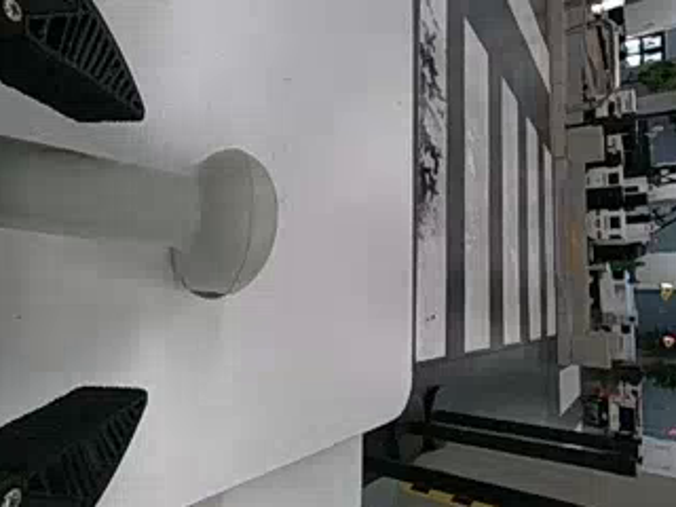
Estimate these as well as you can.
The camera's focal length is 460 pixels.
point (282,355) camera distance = 1.0 ft
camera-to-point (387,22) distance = 1.5 ft
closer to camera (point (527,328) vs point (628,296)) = Point (527,328)
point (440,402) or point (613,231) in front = Point (440,402)
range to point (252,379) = 1.0 ft
